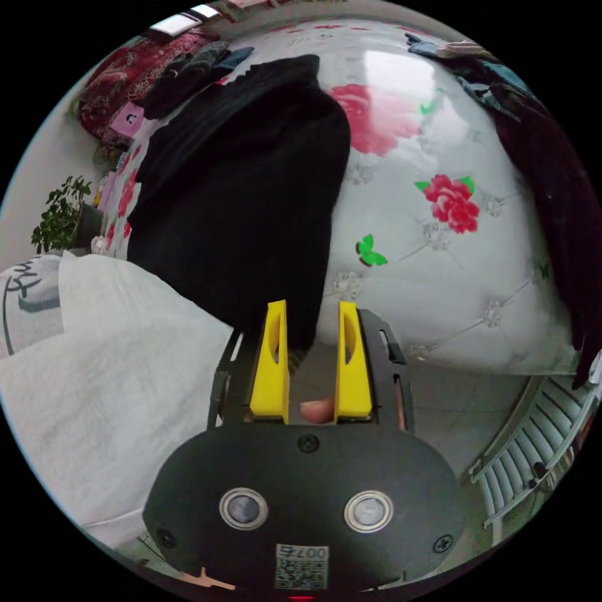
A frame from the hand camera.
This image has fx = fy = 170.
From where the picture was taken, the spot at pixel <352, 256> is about 0.18 metres away.
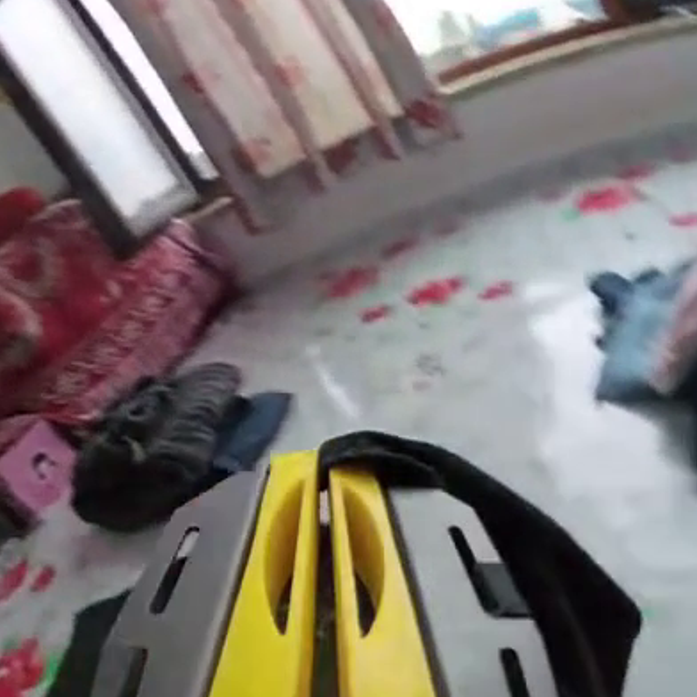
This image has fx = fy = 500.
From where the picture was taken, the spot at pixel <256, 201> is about 1.84 metres away.
